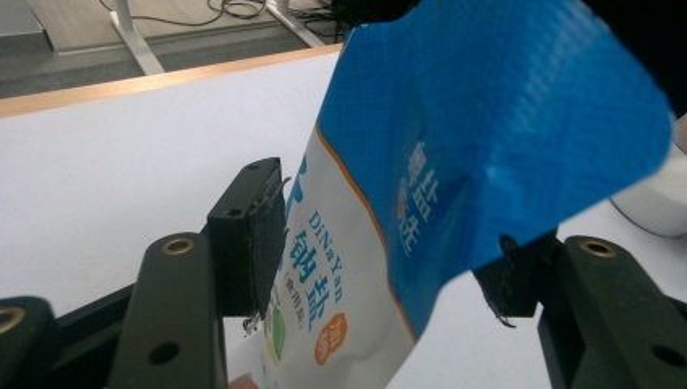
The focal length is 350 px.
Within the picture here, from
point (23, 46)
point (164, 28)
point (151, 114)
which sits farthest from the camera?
point (164, 28)

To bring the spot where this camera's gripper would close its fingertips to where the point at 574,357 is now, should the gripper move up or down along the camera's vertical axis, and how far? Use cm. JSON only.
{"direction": "down", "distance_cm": 2.9}

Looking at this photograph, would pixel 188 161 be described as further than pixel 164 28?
No

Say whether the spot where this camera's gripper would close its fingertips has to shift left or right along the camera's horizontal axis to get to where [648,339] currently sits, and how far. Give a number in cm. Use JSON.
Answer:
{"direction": "right", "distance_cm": 3.6}

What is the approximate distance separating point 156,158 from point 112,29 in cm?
162.8

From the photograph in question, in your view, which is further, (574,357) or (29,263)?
(29,263)

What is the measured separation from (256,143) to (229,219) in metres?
0.23

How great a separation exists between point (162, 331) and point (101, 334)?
2.3cm

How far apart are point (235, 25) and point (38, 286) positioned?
186.6 centimetres

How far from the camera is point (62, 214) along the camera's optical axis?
0.21 meters

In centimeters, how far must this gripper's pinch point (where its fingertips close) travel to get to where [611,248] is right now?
6.1

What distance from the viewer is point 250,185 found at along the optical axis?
91mm

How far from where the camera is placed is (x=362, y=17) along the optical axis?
1.92 metres

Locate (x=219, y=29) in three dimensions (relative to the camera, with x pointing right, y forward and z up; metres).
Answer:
(-0.603, 1.705, 0.803)

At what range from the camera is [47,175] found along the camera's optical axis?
0.751 ft

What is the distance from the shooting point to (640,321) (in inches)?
2.18

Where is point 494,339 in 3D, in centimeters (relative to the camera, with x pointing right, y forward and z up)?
(9.8, 22.7, -9.4)

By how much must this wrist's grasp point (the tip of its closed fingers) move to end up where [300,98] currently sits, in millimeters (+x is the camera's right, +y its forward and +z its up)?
(-52, 236, 97)

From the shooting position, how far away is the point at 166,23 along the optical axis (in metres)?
1.64

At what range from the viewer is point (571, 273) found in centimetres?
6.8

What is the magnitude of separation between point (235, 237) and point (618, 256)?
79mm

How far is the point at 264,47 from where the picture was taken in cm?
169.5

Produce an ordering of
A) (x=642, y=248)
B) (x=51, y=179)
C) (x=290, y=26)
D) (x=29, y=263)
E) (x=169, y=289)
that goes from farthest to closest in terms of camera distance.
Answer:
(x=290, y=26) → (x=642, y=248) → (x=51, y=179) → (x=29, y=263) → (x=169, y=289)

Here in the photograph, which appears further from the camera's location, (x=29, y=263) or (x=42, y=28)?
(x=42, y=28)

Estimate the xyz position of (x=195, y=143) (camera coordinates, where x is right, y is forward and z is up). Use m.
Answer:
(-0.117, 0.277, 0.041)

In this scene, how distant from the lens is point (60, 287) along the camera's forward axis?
18.8 centimetres

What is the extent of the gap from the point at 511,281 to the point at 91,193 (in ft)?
0.83
